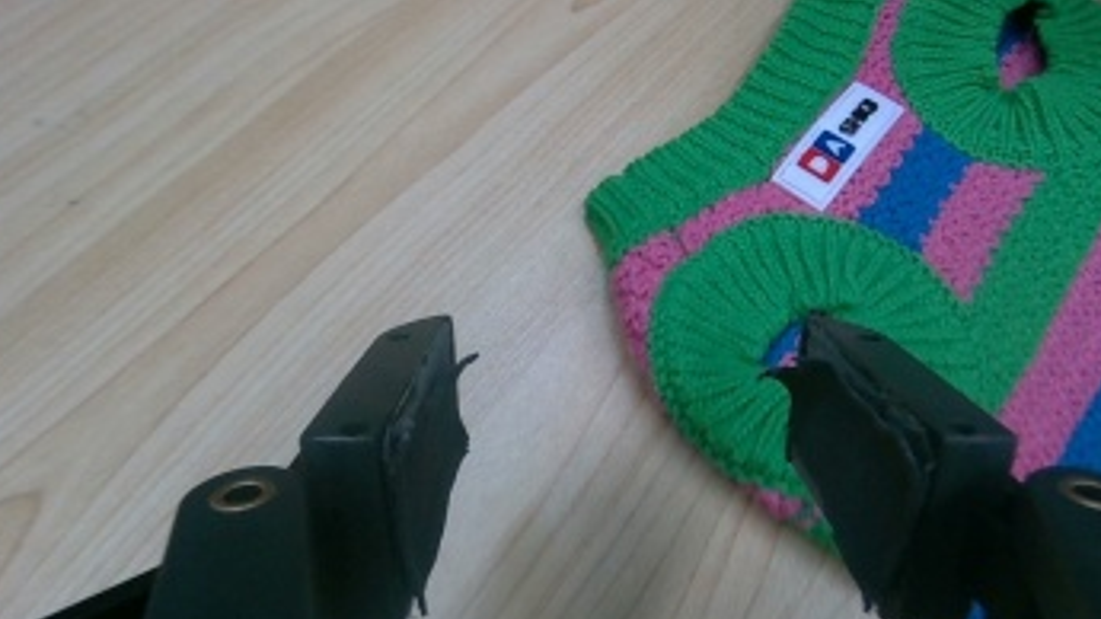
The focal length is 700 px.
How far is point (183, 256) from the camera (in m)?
0.159
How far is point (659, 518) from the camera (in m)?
0.133
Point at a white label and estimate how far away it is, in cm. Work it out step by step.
Pixel: (824, 161)
Opposite edges: (815, 125), (860, 162)
Apparent size = √((860 - 815)² + (162 - 125)²) = 58 px
True size ≈ 1.4 cm
Depth = focal length × true size / apparent size = 700 × 1.4 / 58 = 16.9 cm
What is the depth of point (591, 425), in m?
0.141
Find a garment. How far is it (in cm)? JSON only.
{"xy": [994, 202], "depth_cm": 15.6}
